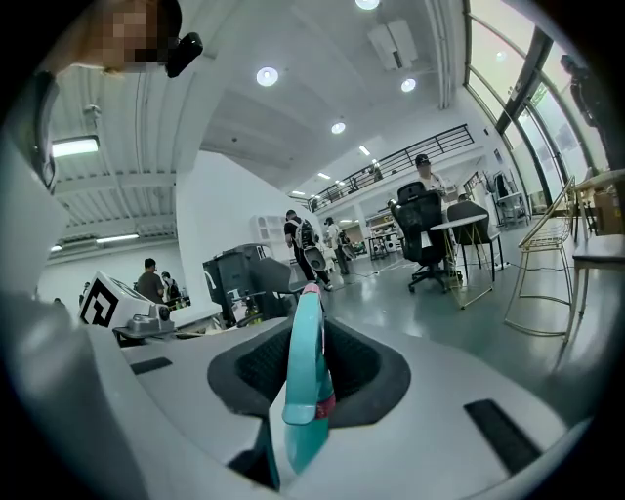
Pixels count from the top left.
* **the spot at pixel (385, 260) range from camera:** 389 centimeters.
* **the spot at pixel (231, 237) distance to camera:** 268 centimeters.
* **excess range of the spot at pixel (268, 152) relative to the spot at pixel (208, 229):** 371 centimeters.
